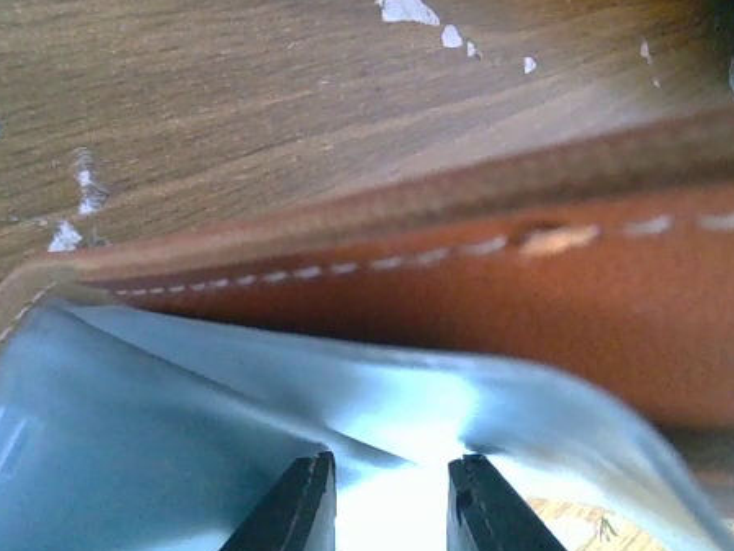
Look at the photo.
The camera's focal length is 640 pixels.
A string stretched from the spot at 448,126 to the spot at 295,121 would measure 3.3 cm.
The estimated depth of the spot at 295,121 from the camera is 9.4 cm.
Weighing the spot at 84,497 against the spot at 448,126 for camera distance, the nearer is the spot at 84,497.
In this image, the depth of the spot at 92,357 is roughly 8.0 cm.
